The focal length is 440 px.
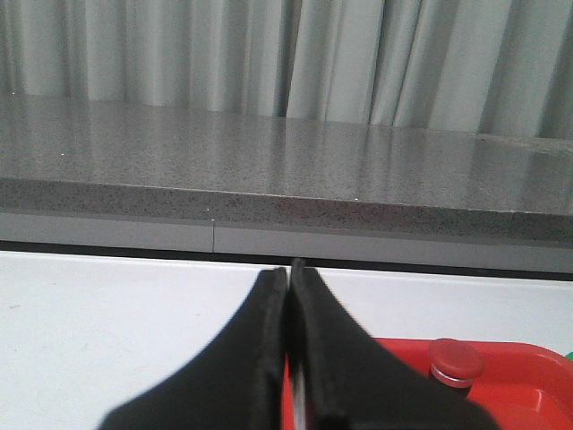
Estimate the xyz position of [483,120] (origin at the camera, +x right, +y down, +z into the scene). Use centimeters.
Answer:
(54.8, -20.9, 123.8)

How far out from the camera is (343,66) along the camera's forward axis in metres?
1.15

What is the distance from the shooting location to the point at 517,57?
1200mm

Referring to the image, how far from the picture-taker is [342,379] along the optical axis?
0.219 ft

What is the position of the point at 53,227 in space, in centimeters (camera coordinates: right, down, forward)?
(-29.4, 4.0, 55.6)

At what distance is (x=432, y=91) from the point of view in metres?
1.20

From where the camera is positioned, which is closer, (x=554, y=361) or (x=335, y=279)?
(x=554, y=361)

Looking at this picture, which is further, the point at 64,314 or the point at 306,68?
the point at 306,68

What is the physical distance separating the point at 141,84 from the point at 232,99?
23.9cm

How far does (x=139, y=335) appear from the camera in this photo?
0.42 meters

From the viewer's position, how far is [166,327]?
1.440ft

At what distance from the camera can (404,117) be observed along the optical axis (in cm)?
120.3

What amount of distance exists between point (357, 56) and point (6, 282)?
93.6cm

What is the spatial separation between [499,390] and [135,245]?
1.432ft

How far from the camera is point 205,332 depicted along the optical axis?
437 millimetres

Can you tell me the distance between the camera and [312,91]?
3.904 ft

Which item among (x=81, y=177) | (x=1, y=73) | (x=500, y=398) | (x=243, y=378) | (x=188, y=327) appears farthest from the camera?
(x=1, y=73)

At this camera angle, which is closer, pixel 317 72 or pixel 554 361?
pixel 554 361

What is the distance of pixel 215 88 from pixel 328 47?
31.4 centimetres

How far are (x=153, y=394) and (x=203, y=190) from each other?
48.6cm

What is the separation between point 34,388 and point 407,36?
43.02 inches

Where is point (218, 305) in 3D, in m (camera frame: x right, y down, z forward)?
(-0.075, 0.121, 0.481)

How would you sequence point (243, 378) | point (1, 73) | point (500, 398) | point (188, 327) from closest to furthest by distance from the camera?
point (243, 378)
point (500, 398)
point (188, 327)
point (1, 73)
